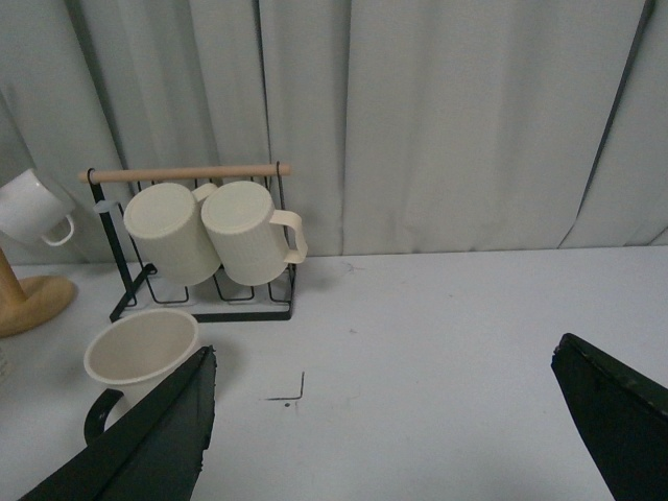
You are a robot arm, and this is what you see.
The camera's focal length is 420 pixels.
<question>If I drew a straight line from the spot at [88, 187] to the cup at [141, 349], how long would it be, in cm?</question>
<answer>My estimate is 28.1 cm.</answer>
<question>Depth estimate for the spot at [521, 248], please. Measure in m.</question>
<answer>The spot at [521, 248] sits about 0.652 m away.</answer>
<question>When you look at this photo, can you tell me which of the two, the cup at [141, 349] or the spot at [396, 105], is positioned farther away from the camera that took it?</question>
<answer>the spot at [396, 105]</answer>
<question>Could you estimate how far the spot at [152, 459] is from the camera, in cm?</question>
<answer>It's roughly 7.1 cm from the lens.</answer>
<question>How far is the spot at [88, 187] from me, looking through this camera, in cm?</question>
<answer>55.8 cm or so.</answer>
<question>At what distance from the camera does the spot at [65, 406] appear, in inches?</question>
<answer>The spot at [65, 406] sits about 16.3 in away.</answer>
